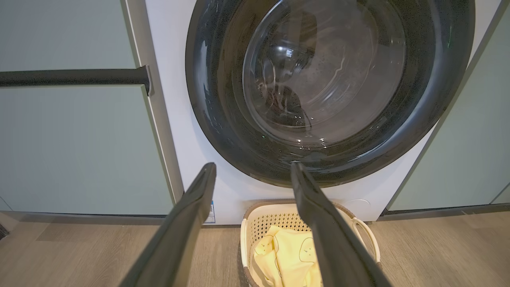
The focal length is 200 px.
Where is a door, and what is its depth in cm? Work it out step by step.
Location: (430, 99)
Edges: (188, 93), (454, 93)
Apparent span = 454 - 188 = 266 px
Real span: about 47.4 cm
Depth = focal length * real span / apparent span = 200 * 47.4 / 266 = 35.6 cm
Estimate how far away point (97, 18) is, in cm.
29.1
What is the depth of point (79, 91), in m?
0.354
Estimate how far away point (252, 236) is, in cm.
50.8
